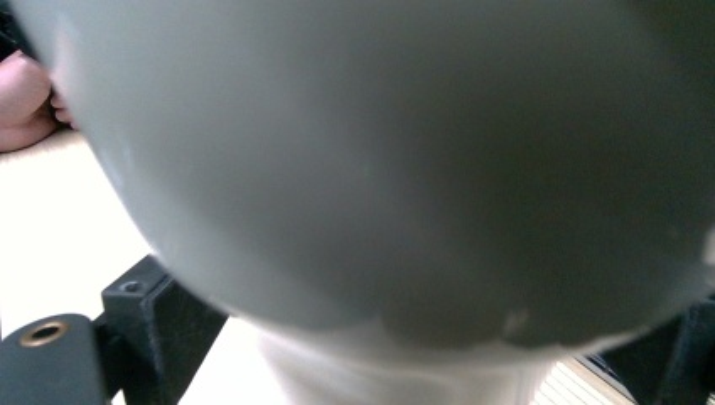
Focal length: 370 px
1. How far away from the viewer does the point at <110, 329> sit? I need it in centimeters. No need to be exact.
around 6 cm
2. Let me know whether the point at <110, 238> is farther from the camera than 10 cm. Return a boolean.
true
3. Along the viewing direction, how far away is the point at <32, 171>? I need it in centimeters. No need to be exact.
around 32 cm
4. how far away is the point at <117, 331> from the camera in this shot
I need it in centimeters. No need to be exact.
around 6 cm
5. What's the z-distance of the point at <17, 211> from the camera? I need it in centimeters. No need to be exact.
around 27 cm
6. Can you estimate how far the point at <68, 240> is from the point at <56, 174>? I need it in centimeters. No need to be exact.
around 10 cm
